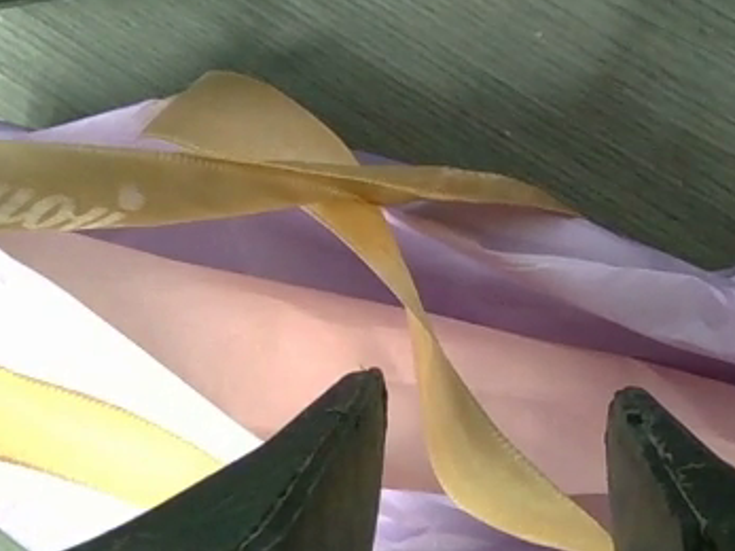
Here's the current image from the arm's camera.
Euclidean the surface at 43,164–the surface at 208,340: 0.081 metres
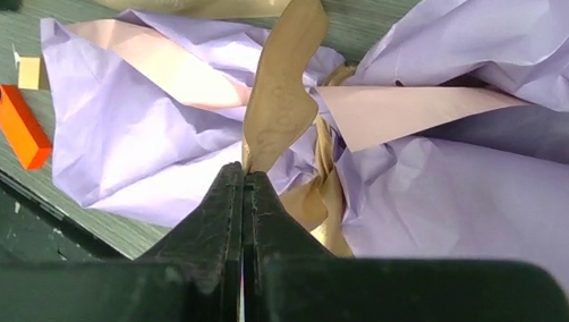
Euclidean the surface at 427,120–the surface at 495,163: 0.029 metres
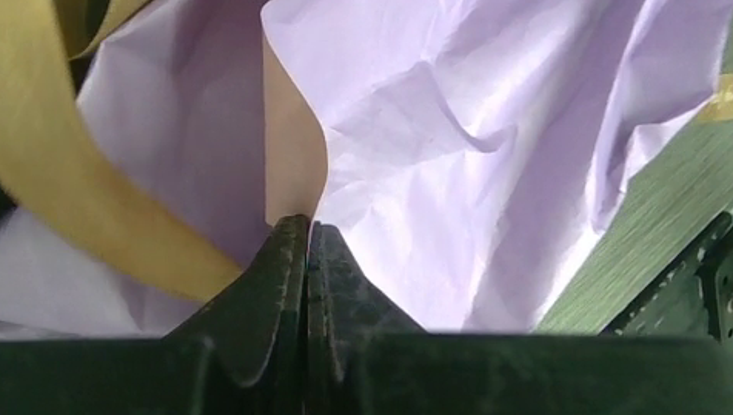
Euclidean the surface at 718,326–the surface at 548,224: 0.248 metres
